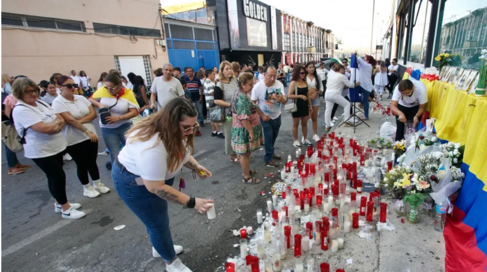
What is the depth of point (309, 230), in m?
2.59
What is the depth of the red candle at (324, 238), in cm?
249.6
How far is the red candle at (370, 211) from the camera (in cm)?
281.8
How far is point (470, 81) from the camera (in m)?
3.35
